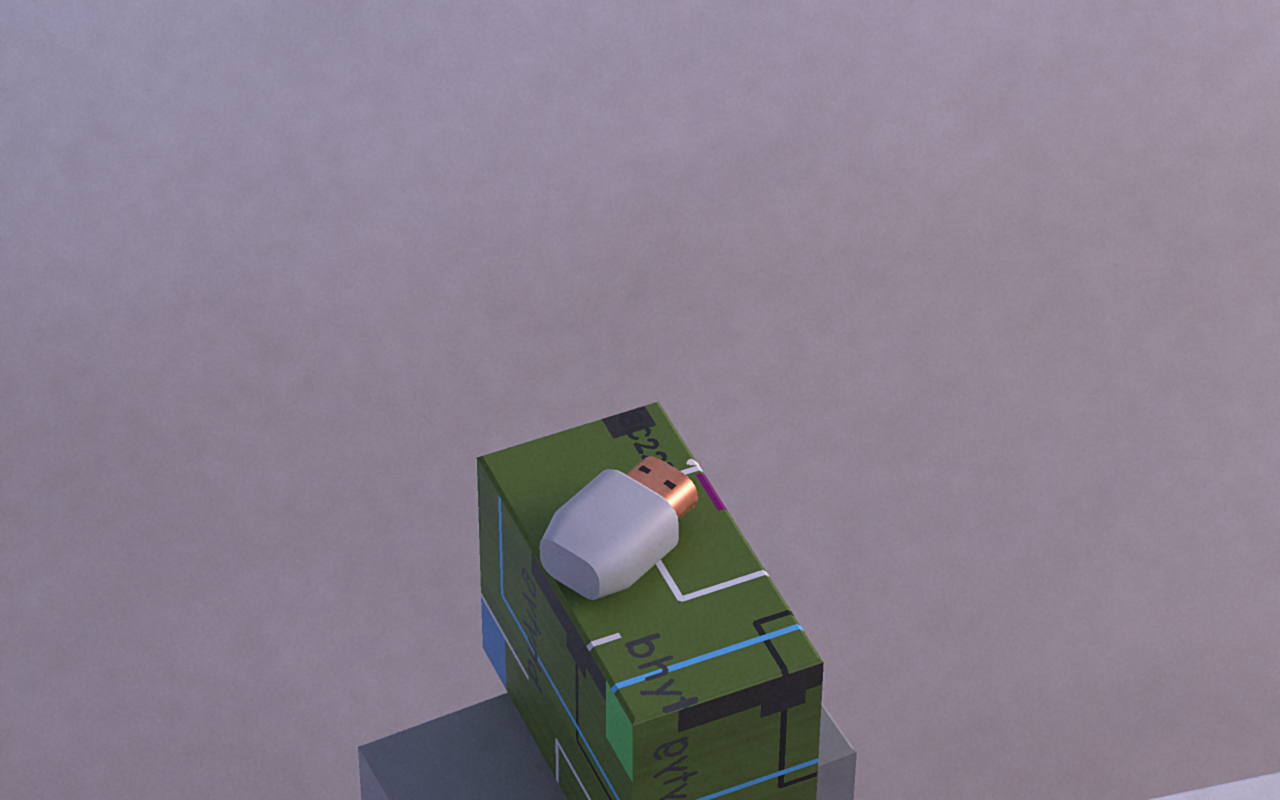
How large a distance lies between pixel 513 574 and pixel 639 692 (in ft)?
0.156

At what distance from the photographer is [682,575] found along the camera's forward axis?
0.695 m

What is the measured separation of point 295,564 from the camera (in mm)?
1154

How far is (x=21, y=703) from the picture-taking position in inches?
45.82

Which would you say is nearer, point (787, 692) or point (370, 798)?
point (787, 692)

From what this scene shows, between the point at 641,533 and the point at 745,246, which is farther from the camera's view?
the point at 745,246

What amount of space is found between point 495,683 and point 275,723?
2.56 inches

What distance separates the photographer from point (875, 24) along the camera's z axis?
1.073 metres

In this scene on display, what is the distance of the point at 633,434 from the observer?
71.9 cm

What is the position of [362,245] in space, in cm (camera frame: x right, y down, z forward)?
(-7.2, -4.0, 107.8)

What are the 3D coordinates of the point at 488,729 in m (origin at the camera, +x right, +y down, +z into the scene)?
(-0.027, 0.058, 0.738)

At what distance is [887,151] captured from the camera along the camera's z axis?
110.5cm

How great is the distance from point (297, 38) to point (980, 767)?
392 mm

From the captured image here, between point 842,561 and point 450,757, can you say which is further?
point 842,561

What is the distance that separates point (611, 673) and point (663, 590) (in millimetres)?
20

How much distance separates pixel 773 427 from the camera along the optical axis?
1.168 metres

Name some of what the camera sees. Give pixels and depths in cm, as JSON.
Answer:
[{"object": "box", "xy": [651, 650], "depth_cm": 68.3}]

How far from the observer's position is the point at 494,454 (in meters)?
0.715
